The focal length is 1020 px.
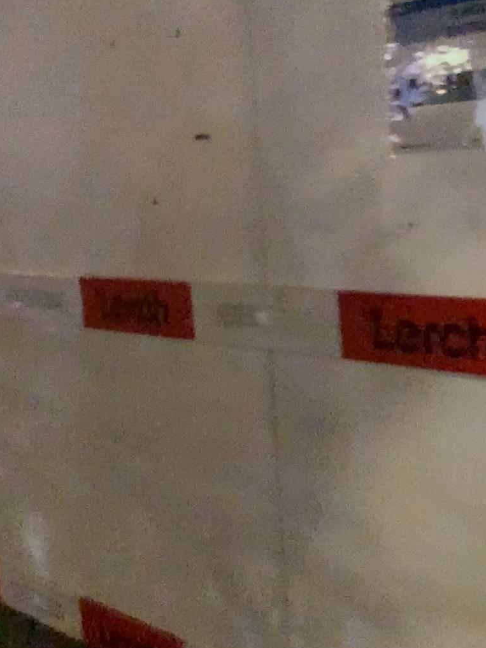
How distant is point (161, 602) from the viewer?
2.89m

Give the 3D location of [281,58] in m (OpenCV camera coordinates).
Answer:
(0.08, -0.58, 2.23)

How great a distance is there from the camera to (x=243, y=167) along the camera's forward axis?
237cm

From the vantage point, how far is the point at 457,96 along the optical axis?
1885 mm

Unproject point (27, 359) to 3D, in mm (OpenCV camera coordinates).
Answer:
(-671, 109, 3262)

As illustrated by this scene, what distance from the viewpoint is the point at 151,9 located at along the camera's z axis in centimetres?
253

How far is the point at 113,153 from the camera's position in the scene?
2.73 m

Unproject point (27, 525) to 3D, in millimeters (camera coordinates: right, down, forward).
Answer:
(-702, 661, 3422)

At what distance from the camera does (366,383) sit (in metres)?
2.17

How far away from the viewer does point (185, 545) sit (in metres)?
2.77

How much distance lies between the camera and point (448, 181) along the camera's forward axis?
1934mm

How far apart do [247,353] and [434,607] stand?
73 centimetres

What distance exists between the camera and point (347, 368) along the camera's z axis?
219cm

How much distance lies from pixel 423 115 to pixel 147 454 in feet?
4.33
